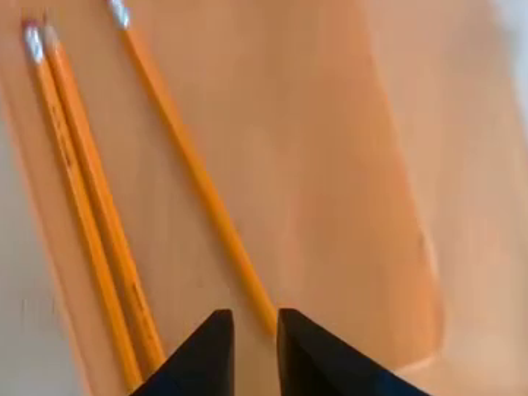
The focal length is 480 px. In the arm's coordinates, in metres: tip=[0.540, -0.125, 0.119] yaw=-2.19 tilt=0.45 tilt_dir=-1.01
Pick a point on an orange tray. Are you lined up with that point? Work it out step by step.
Orange tray: pixel (353, 174)
Going straight down, the gripper lands at: (196, 300)
Offset right in the image ≈ 0.075 m
Offset up in the image ≈ 0.060 m
Image right, in the arm's axes = (cos(yaw), sin(yaw)) = (cos(-2.19), sin(-2.19)) = (-0.580, -0.814)
Image up, in the arm's axes = (-sin(yaw), cos(yaw)) = (0.814, -0.580)
Move = offset right × image right + offset up × image up = 0.075 × (-0.580, -0.814) + 0.060 × (0.814, -0.580) = (0.005, -0.096) m
Target = tip + move = (0.540, -0.125) + (0.005, -0.096) = (0.545, -0.221) m
Length of the move = √(0.005² + (-0.096)²) = 0.096 m
Lined up (within 0.02 m)? 0.096 ≥ 0.02, so no
